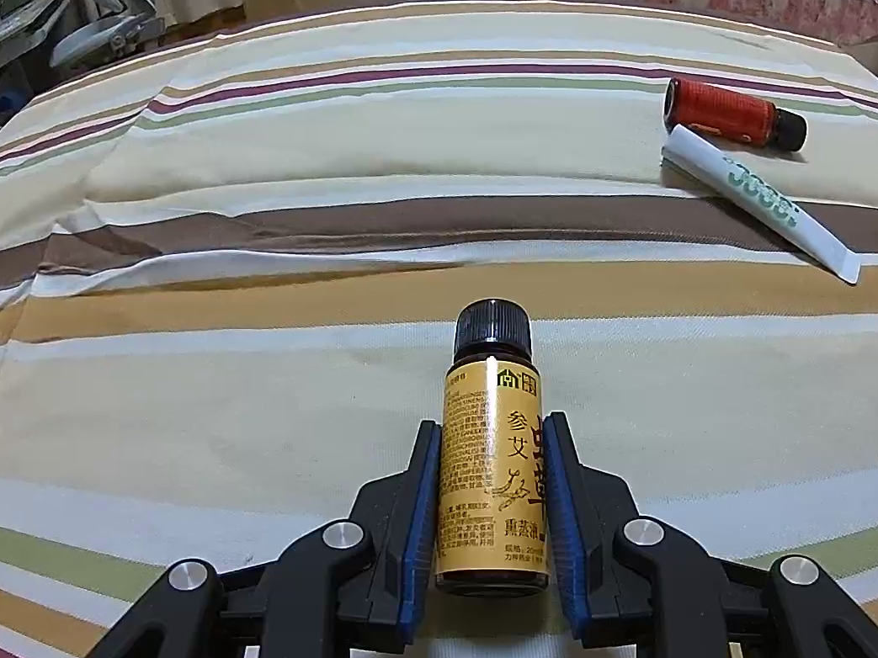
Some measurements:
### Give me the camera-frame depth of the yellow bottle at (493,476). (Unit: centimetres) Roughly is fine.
10 cm.

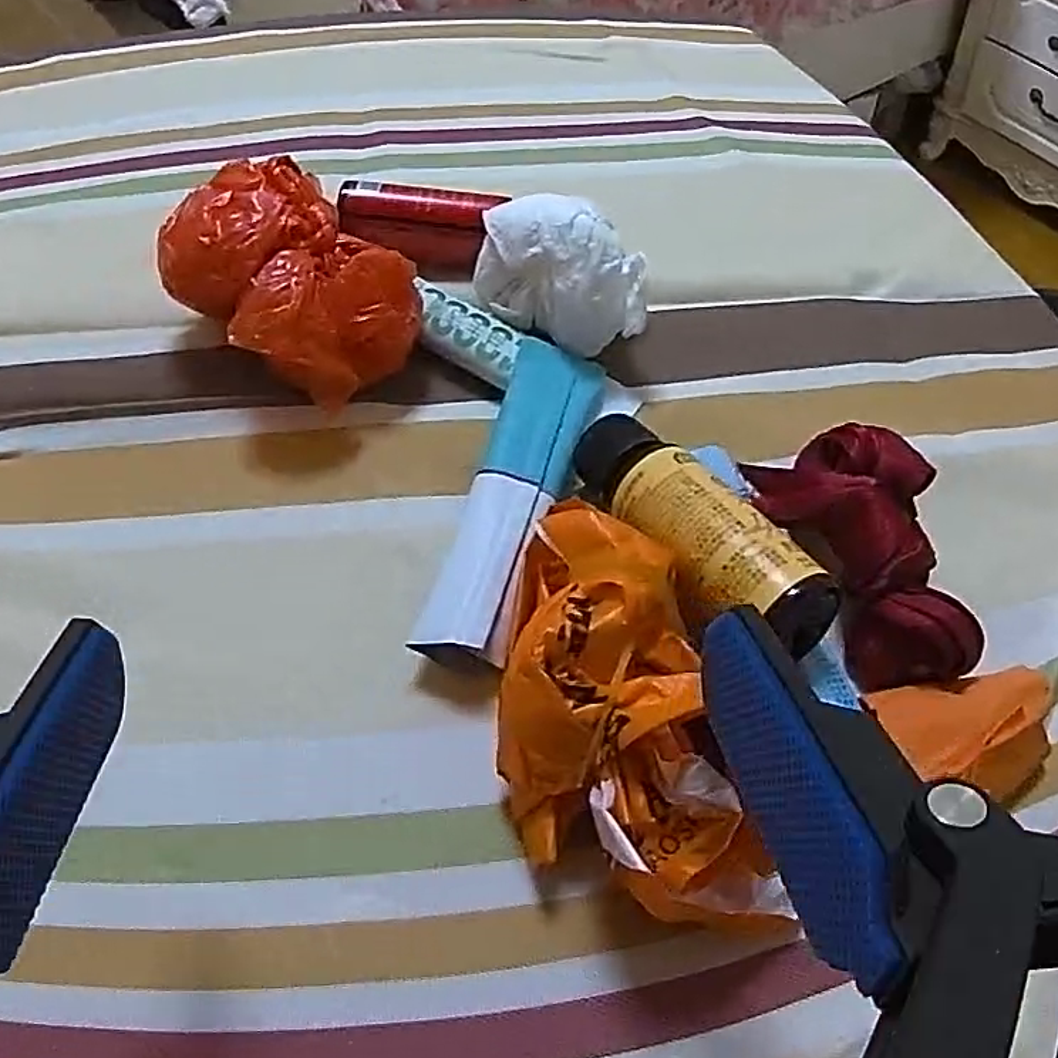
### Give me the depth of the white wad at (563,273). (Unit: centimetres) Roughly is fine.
22 cm.

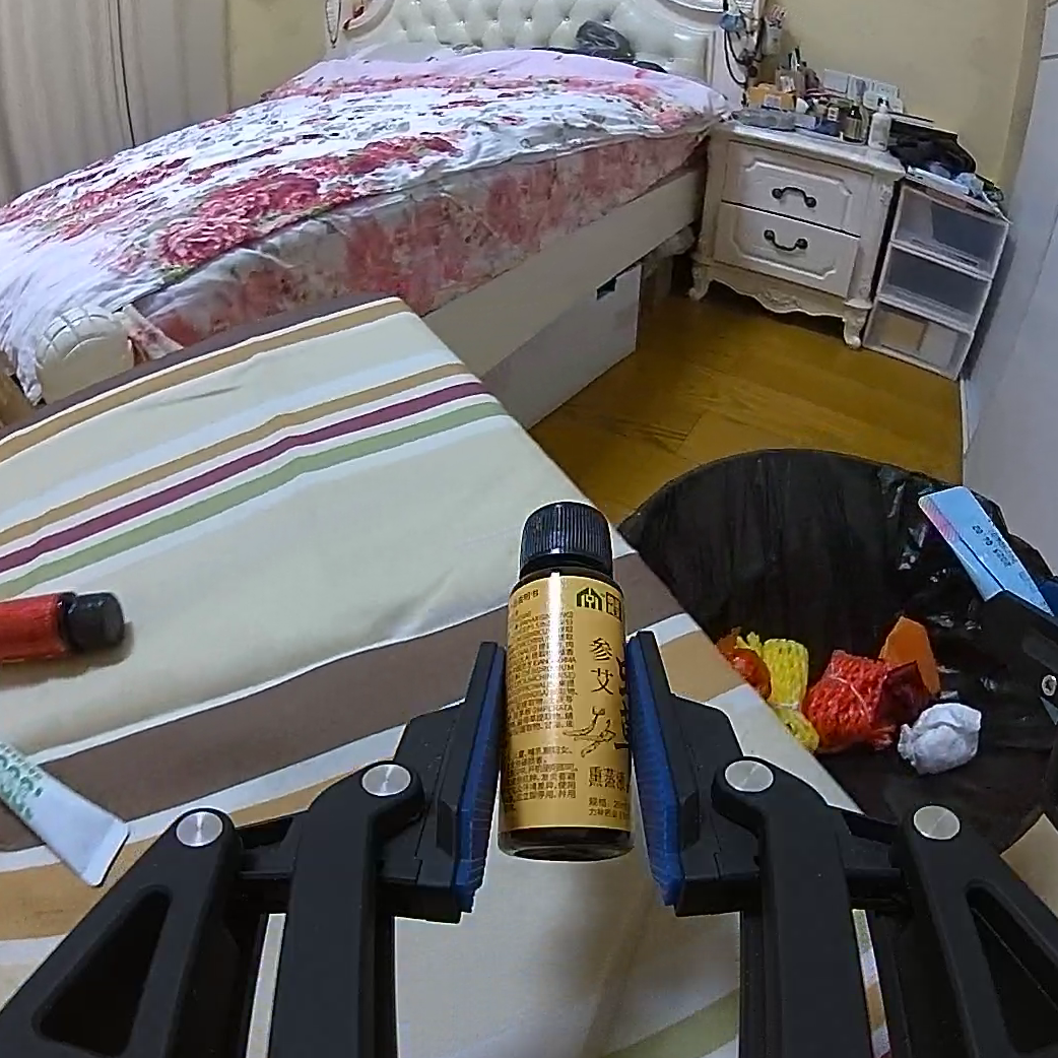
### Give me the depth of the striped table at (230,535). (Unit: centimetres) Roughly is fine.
22 cm.

